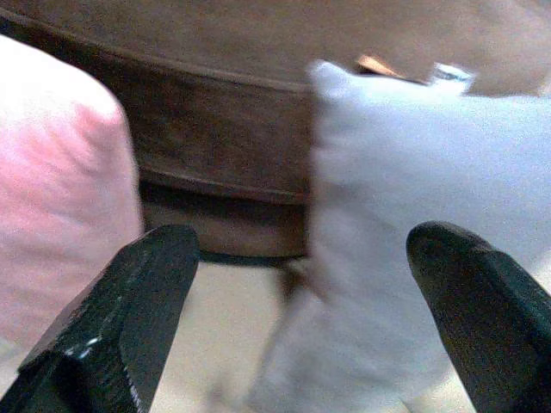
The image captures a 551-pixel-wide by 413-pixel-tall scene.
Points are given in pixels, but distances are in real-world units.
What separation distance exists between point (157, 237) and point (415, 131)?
0.18m

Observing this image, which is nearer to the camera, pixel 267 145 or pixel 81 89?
pixel 81 89

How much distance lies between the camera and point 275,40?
0.25m

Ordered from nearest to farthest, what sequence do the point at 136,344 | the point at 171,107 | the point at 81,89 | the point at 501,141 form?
the point at 136,344
the point at 81,89
the point at 501,141
the point at 171,107

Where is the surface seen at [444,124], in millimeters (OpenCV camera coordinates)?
(100, -52, 214)

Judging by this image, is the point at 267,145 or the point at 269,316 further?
the point at 269,316

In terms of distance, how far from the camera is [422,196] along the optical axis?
0.725 ft

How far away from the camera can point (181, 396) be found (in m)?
0.43

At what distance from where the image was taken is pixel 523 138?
22.8 centimetres

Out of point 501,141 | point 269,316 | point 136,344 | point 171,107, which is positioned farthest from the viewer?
point 269,316

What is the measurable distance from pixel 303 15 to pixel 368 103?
0.09 metres

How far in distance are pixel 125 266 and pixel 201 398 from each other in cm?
43.0

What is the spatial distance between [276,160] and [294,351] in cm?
19.7

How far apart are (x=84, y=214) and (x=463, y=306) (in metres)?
0.21

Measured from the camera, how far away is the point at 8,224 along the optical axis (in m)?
0.20

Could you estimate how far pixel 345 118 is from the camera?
0.727 ft

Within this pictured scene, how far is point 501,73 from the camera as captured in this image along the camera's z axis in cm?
31.7

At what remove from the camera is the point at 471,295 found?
75 mm

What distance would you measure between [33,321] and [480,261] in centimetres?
32.7

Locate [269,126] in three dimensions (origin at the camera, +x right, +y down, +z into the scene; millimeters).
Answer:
(-10, -72, 307)

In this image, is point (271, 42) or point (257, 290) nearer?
point (271, 42)

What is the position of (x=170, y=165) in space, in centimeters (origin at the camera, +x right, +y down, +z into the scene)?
(-11.3, -4.5, 35.7)

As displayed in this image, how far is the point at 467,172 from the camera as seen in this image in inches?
8.56
